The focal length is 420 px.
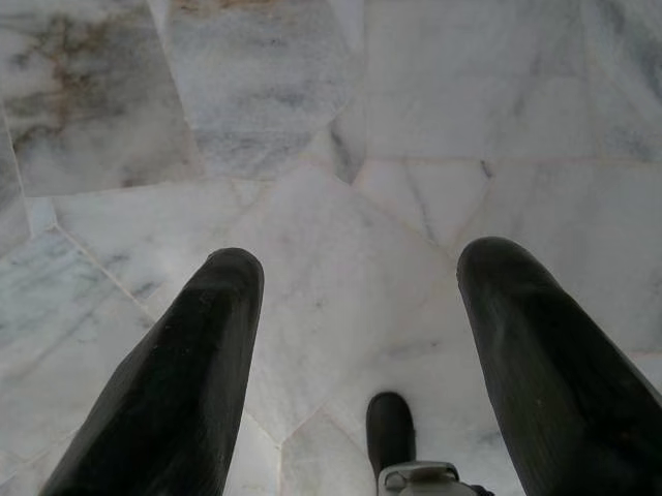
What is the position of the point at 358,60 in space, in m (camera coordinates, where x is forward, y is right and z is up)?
(0.717, 0.040, 0.324)

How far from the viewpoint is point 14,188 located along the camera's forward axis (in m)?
0.712

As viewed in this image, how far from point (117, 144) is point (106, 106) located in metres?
0.075

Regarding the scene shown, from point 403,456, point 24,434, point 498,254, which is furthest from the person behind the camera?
point 24,434

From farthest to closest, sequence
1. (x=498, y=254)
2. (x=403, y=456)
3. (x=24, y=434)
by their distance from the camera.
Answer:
(x=24, y=434), (x=403, y=456), (x=498, y=254)

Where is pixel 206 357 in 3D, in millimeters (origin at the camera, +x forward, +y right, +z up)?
(62, -19, -16)

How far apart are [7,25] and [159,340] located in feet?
3.286

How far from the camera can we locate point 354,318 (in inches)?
25.68

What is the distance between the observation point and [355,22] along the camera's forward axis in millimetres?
729

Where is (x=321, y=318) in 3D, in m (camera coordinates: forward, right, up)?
(0.654, -0.022, -0.109)

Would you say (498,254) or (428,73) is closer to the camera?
(498,254)

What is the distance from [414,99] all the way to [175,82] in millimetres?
414

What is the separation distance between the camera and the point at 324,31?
0.728m

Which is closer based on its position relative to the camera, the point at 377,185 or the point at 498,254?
the point at 498,254

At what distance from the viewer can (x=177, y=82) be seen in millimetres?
727

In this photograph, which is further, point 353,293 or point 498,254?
point 353,293

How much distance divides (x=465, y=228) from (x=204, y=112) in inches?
18.87

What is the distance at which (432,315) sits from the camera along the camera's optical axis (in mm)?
649

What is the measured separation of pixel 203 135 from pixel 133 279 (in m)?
0.264

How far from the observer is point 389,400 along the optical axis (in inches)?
24.68

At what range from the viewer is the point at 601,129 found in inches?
27.25

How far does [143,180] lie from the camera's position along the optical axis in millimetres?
701

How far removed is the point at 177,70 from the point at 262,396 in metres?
0.570
